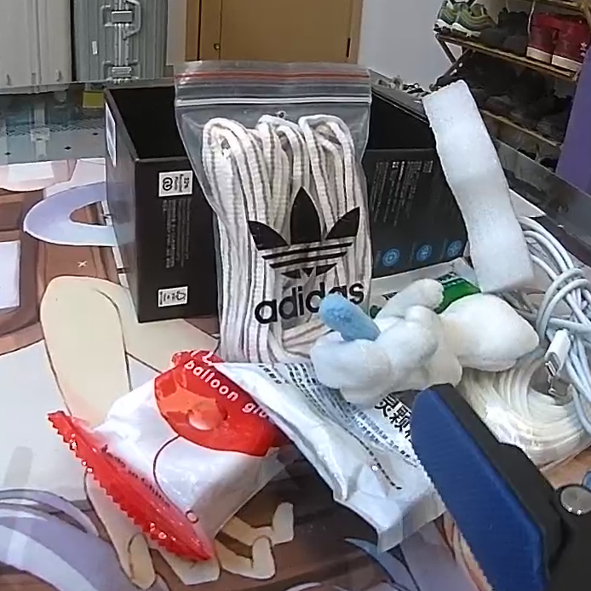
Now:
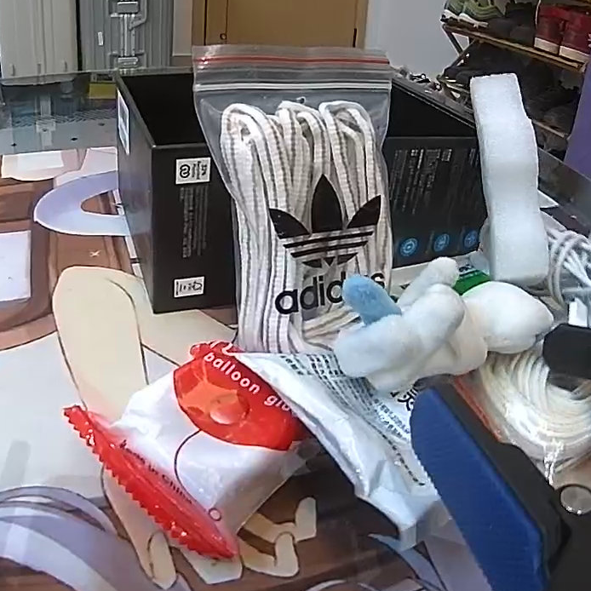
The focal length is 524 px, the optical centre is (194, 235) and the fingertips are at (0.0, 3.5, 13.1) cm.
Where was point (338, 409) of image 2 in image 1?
[315, 416]
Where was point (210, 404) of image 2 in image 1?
[189, 411]
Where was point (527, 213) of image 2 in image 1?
[503, 227]
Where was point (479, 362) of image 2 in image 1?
[453, 378]
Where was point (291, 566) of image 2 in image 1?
[268, 569]
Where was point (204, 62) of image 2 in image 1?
[186, 78]
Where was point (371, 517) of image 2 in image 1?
[348, 521]
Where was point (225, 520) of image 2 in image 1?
[202, 523]
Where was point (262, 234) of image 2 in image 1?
[242, 246]
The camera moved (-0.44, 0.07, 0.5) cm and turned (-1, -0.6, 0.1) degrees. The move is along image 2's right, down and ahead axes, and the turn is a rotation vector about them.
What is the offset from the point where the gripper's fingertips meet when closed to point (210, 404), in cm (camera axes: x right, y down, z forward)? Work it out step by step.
Match in image 1: (189, 411)
Lens distortion: small
Corrected for the turn = (189, 411) rotated by (1, 0.6, -0.1) degrees = (195, 401)
Parallax in x = 195 − 210 = -15 px
Pixels from centre = 195 − 194 = 1 px
Depth = (focal length × move right − pixels from centre × move ahead) / parallax = (524 × (-0.44) − 1 × 0.5) / (-15) = (-230.56 − 0.5) / (-15) = -231.06 / (-15) = 15.4 cm
Right of the camera ≈ 0.5 cm
Down from the camera ≈ 5.2 cm
Offset = (right, down, depth) − fingertips = (0.5, 5.2, 15.4) − (0.0, 3.5, 13.1) = (0.5, 1.7, 2.3) cm
Between the fingers? no
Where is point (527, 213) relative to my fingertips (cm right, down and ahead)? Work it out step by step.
Match in image 1: (503, 227)
Lens distortion: too large to triangulate
Depth by eye ≈ 17.9 cm
Right of the camera ≈ 13.3 cm
Down from the camera ≈ -0.9 cm
Offset = (right, down, depth) − fingertips = (13.3, -0.9, 17.9) − (0.0, 3.5, 13.1) = (13.3, -4.4, 4.8) cm
Between the fingers? no
